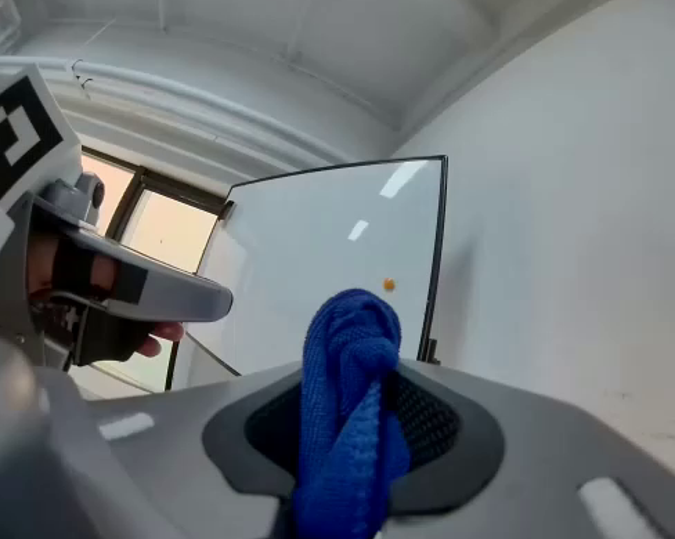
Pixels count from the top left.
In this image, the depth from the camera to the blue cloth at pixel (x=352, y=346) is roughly 3.5 in.
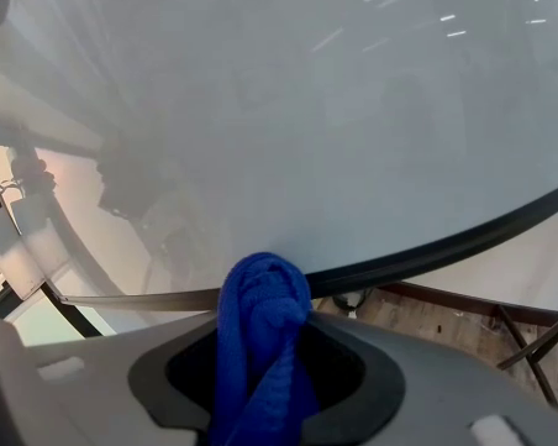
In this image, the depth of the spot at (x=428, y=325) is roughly 26.8 in.
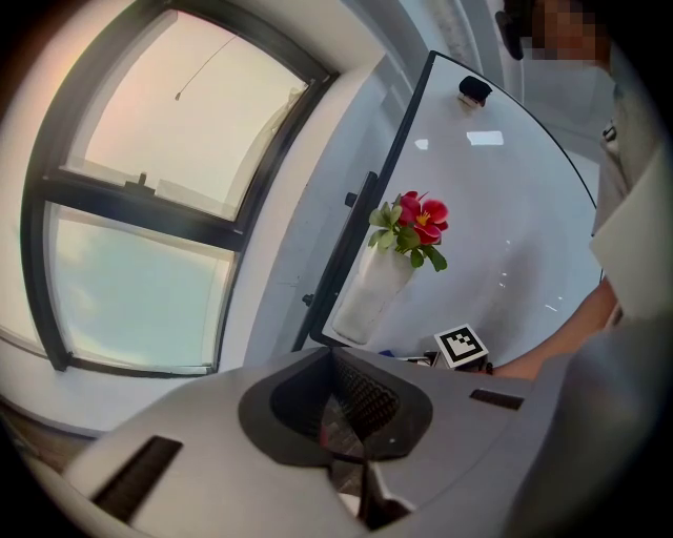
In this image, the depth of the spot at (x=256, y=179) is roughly 19.9 in.
